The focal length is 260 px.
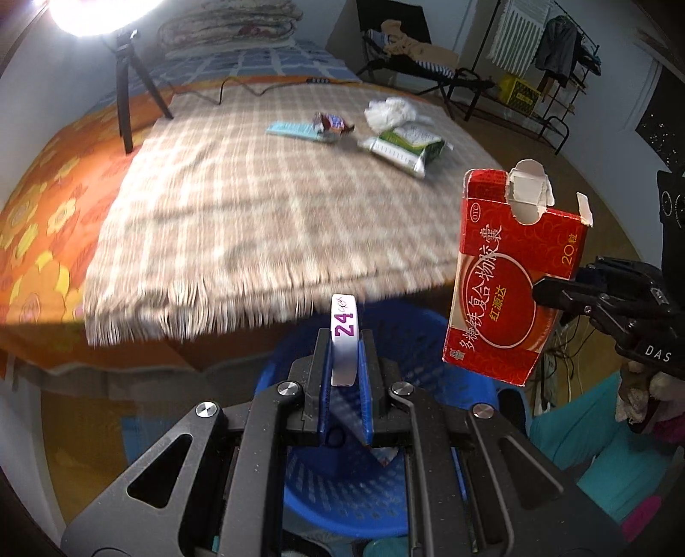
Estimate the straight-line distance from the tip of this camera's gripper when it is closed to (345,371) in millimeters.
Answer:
21

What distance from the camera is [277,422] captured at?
0.204 feet

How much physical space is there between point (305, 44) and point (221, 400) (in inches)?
66.19

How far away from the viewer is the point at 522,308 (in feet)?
0.457

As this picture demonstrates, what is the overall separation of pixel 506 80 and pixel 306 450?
2.472 meters

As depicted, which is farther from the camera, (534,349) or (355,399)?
(355,399)

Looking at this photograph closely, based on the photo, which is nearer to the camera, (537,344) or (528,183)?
(528,183)

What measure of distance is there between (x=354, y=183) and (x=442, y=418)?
26.9 cm

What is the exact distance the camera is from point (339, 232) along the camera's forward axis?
0.250 meters

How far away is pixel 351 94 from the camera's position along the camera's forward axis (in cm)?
48.7

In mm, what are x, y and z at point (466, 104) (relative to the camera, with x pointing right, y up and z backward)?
(1067, 1445, -1779)

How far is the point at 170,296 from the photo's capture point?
178mm

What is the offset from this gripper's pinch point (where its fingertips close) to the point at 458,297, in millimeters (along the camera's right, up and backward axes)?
(79, 16, -38)

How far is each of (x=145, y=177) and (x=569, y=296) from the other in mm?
420

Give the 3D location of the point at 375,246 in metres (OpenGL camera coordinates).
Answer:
(0.030, 0.023, -0.249)

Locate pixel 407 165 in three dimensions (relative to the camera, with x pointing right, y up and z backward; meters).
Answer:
(0.080, 0.132, -0.307)

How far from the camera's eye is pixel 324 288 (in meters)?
0.213

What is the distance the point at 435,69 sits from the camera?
39.34 inches

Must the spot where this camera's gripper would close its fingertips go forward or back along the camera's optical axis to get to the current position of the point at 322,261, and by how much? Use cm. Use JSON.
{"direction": "forward", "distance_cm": 9.7}

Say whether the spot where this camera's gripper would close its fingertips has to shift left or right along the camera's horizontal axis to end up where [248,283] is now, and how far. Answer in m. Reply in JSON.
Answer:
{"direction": "left", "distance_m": 0.075}

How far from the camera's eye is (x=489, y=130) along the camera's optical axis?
155.5 centimetres

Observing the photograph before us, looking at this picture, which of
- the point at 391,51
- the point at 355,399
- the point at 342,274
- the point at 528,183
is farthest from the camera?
the point at 391,51

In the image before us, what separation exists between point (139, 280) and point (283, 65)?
2.846 ft

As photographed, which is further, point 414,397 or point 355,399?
point 355,399

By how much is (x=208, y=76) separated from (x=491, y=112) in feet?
8.185

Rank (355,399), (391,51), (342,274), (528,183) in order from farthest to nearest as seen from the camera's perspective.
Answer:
(391,51) → (355,399) → (342,274) → (528,183)

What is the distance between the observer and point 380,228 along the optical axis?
0.264m
